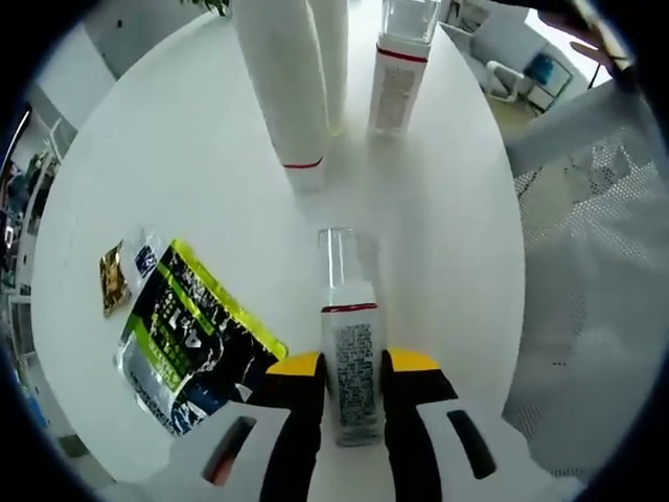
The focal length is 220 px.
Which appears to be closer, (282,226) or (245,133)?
(282,226)

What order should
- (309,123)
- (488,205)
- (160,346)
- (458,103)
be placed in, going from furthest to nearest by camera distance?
(458,103) → (488,205) → (160,346) → (309,123)

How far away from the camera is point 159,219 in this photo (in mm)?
145

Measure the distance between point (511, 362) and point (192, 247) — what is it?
0.853ft

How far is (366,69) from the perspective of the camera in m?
0.19

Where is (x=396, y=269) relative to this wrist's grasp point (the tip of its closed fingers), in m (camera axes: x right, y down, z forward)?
(0.039, -0.039, 0.011)

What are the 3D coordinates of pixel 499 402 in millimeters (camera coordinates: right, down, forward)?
(127, 119, 109)

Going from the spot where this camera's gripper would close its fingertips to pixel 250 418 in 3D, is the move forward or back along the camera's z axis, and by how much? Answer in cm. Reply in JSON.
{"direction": "back", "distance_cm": 7.3}

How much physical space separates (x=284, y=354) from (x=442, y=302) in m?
0.10

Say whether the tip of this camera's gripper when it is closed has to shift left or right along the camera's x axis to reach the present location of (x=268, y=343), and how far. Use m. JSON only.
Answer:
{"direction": "left", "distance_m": 0.041}

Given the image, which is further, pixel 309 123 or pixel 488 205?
pixel 488 205

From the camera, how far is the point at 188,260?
5.33 inches

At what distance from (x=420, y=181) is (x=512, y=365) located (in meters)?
0.17

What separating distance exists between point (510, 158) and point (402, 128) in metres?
0.14

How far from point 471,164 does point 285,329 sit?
0.20 meters

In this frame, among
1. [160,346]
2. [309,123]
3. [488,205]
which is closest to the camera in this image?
[309,123]

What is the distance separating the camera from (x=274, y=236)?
0.461 feet

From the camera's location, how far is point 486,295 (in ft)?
0.43

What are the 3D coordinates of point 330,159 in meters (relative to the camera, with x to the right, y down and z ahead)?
(-0.006, -0.068, 0.155)

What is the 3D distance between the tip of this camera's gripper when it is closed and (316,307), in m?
0.02

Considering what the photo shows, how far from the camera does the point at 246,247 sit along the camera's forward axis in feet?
0.46

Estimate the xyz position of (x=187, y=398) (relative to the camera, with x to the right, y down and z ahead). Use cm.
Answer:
(-11.3, 11.0, 10.8)

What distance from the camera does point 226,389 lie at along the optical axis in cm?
11.3

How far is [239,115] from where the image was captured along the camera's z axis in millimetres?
171

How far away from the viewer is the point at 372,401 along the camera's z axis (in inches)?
3.49

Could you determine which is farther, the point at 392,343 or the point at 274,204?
the point at 274,204
